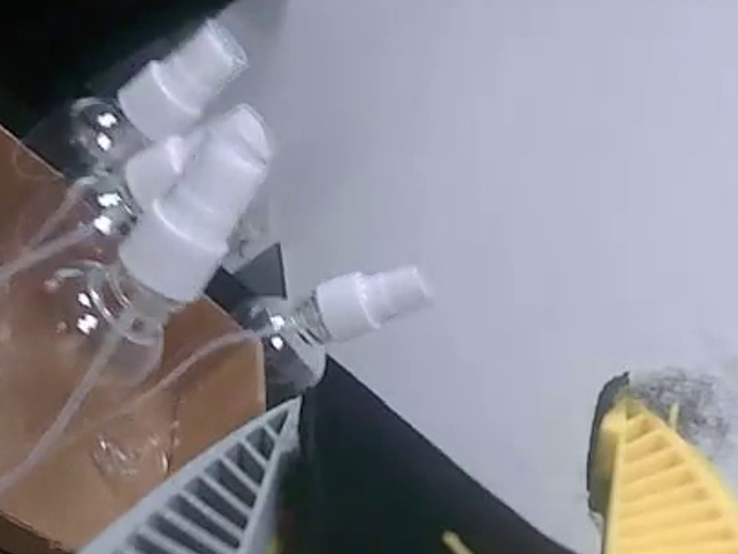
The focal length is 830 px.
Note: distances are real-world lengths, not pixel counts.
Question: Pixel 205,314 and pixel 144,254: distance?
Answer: 16.2 cm.

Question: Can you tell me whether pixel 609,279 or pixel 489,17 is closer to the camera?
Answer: Pixel 609,279.

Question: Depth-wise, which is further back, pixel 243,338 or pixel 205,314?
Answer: Pixel 205,314.

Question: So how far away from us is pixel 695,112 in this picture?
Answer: 95.7 cm.

